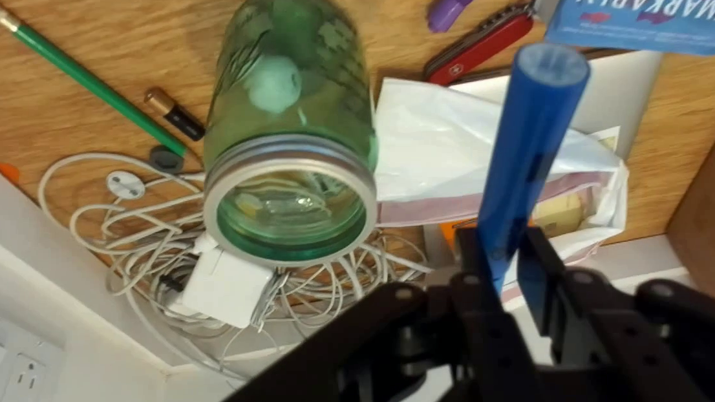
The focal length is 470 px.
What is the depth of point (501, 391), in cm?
7.9
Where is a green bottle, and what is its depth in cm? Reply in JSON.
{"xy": [291, 137], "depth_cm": 21.7}
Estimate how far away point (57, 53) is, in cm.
32.0
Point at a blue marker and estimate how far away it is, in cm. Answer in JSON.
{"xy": [549, 70], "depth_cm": 11.0}
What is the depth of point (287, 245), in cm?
27.5
